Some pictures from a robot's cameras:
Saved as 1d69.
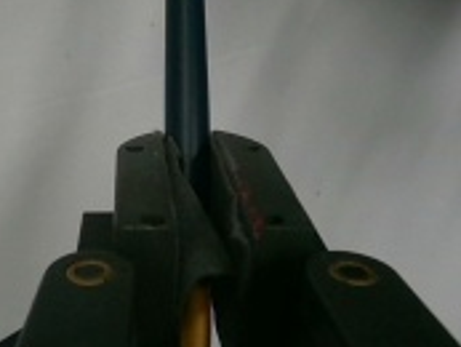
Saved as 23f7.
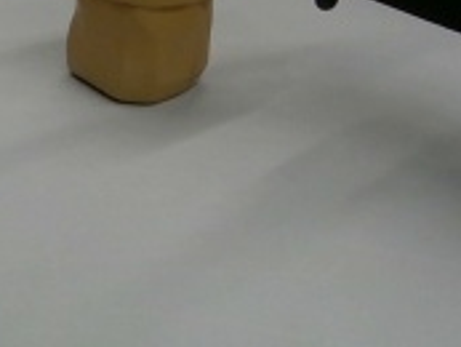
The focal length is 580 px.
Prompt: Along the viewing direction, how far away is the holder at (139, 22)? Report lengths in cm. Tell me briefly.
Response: It's about 29 centimetres away.

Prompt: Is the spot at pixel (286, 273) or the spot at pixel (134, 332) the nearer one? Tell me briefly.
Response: The spot at pixel (134, 332), it seems.

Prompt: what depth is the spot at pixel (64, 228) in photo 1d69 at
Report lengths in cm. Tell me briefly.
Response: The spot at pixel (64, 228) in photo 1d69 sits about 16 centimetres away.

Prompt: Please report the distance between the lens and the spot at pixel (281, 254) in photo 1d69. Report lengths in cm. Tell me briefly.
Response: The spot at pixel (281, 254) in photo 1d69 sits about 8 centimetres away.

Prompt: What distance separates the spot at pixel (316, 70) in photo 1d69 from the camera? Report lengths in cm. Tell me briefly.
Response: 18 centimetres from the camera.

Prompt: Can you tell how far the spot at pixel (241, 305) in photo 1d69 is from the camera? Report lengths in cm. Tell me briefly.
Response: Maybe 8 centimetres.

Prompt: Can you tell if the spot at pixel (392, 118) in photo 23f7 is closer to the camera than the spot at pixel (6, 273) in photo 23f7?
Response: Nope.

